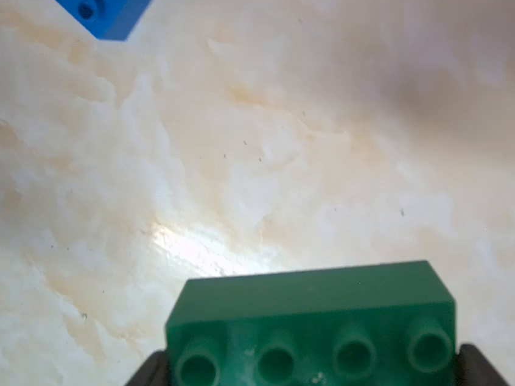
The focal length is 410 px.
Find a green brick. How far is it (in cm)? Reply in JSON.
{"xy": [313, 358], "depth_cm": 8.4}
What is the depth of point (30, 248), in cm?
20.4
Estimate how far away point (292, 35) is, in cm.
17.2
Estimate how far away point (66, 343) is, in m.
0.211
